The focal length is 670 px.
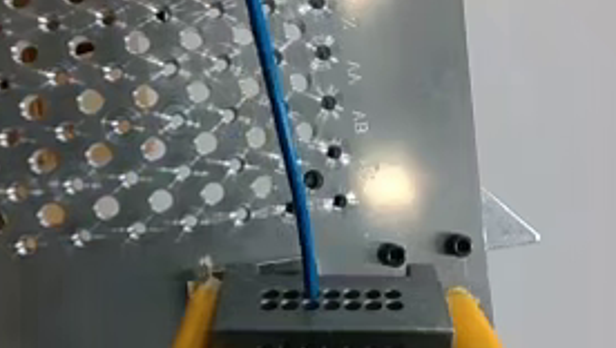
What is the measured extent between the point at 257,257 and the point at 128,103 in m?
0.077

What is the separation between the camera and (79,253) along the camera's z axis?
0.255 meters

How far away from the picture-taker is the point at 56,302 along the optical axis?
0.253 meters

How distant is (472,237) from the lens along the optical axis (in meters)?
0.283

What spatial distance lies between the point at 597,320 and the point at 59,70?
27.5 cm

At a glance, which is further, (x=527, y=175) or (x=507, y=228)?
(x=527, y=175)

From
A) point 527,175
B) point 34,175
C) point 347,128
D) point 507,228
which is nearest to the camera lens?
point 34,175

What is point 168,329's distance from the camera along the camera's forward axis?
0.856 ft

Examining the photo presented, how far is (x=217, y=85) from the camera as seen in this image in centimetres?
26.4

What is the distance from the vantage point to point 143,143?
0.259 meters

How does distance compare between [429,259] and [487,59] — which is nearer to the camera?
[429,259]

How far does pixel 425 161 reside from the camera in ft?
0.917

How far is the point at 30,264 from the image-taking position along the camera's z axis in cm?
25.2

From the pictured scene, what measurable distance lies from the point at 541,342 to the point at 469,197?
101 millimetres

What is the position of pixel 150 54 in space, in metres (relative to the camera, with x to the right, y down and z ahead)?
(-0.060, -0.045, 0.259)

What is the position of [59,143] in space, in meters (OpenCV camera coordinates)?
(-0.093, -0.011, 0.254)

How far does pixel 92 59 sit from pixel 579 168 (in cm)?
22.8
